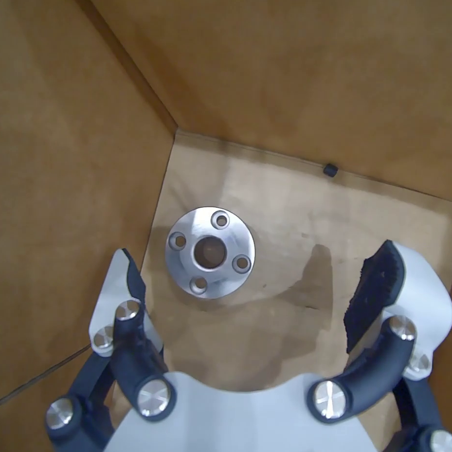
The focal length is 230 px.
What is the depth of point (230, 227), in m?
0.156
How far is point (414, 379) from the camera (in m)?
0.069
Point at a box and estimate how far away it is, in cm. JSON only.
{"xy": [336, 87], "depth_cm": 8.7}
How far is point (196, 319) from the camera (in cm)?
16.4
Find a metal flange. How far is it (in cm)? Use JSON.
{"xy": [229, 233], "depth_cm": 15.6}
